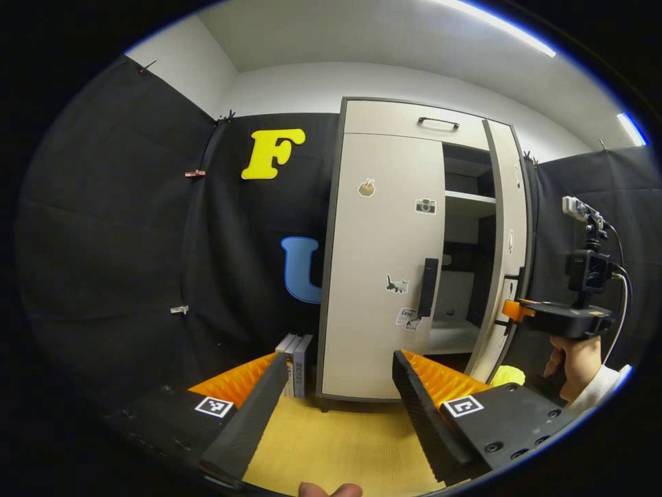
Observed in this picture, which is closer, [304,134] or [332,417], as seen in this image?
[332,417]

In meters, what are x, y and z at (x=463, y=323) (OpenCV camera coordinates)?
(0.493, 0.318, 0.685)

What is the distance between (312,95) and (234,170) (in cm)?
66.1

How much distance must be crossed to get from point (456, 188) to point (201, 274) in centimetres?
120.6

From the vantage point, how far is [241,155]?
95.9 centimetres

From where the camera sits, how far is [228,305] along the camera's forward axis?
970 mm

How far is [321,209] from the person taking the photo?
921 millimetres

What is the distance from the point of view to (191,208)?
938mm

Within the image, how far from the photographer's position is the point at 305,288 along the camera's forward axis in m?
0.935

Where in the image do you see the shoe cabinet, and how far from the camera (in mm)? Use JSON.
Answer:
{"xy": [382, 117], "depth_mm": 490}

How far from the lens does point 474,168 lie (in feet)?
1.979

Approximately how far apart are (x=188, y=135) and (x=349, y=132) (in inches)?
34.83

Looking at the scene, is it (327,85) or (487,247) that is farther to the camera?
(327,85)

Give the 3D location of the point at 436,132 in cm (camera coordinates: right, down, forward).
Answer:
(27.1, -34.9, 46.4)

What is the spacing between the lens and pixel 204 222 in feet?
3.175

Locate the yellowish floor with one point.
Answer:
[340,441]

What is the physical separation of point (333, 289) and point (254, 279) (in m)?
0.578

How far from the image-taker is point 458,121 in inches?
17.78

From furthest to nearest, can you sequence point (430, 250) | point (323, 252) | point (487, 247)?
1. point (323, 252)
2. point (487, 247)
3. point (430, 250)
